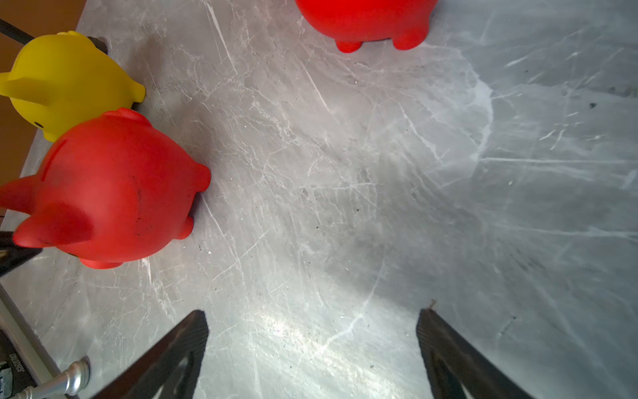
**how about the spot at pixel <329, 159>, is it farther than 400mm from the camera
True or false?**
False.

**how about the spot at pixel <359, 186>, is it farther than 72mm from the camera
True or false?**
True.

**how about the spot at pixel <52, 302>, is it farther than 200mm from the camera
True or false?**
True.

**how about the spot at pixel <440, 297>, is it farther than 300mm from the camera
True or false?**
False.

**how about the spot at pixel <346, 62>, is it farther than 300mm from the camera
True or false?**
False.

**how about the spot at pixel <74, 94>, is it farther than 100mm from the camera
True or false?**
True.

